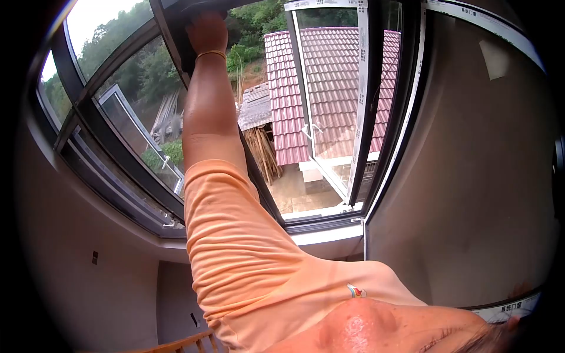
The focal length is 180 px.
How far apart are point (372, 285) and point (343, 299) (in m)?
0.066

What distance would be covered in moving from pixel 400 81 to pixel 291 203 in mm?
7067

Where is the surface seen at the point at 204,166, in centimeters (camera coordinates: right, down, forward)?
(-9.9, -1.3, 19.4)

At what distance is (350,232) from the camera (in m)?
1.194

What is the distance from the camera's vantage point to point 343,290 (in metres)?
0.184

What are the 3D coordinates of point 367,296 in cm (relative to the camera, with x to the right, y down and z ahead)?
(10.8, 16.4, 19.4)

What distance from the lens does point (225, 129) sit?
0.777 ft

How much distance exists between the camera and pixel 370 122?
2.227 ft

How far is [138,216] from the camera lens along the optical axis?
0.980 meters

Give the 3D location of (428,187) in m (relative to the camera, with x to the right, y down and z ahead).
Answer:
(0.601, 0.041, 0.609)

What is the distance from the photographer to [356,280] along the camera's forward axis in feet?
0.678

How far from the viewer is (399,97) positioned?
0.499 meters

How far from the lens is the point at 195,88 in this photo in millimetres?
241

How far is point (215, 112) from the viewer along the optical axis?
22.8 centimetres

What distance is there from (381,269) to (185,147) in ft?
1.185
